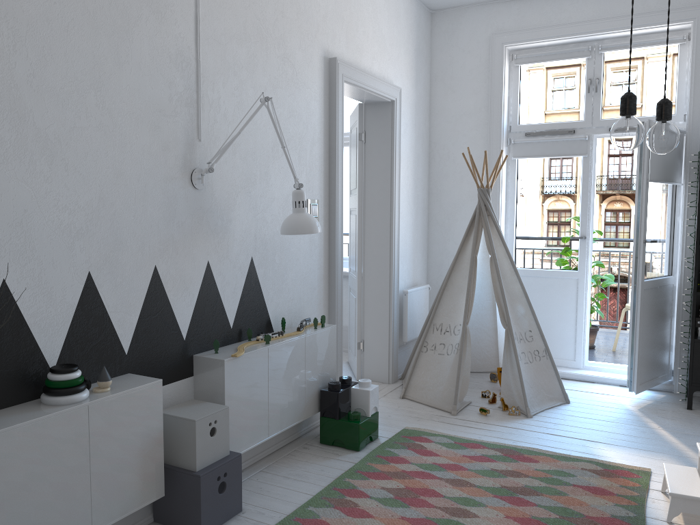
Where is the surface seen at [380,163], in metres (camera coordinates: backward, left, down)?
(-4.39, -0.22, -0.76)

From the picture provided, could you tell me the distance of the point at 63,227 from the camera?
6.81ft

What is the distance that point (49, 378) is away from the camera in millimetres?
1974

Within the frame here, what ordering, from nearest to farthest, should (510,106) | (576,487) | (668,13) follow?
1. (668,13)
2. (576,487)
3. (510,106)

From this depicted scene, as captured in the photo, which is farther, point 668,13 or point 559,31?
point 559,31

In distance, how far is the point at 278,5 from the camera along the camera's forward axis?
3.11m

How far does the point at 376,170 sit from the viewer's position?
441cm

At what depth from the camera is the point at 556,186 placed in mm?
4739

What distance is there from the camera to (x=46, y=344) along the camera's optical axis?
2040mm

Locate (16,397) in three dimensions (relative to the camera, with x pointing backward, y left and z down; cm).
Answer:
(-196, 108, 42)

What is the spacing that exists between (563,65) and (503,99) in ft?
1.67

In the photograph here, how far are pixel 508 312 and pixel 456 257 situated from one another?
0.54 m

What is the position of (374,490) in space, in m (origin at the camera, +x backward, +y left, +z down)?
(-2.73, -0.11, 1.00)

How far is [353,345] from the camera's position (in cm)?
476

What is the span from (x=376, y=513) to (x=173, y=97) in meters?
1.92

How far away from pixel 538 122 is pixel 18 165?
3.90m

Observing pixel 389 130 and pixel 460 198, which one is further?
pixel 460 198

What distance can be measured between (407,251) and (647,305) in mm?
1733

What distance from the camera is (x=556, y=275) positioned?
4774 millimetres

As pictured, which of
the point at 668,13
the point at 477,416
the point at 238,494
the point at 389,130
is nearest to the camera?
the point at 668,13

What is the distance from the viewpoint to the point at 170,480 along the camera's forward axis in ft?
7.83

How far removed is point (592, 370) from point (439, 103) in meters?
2.46
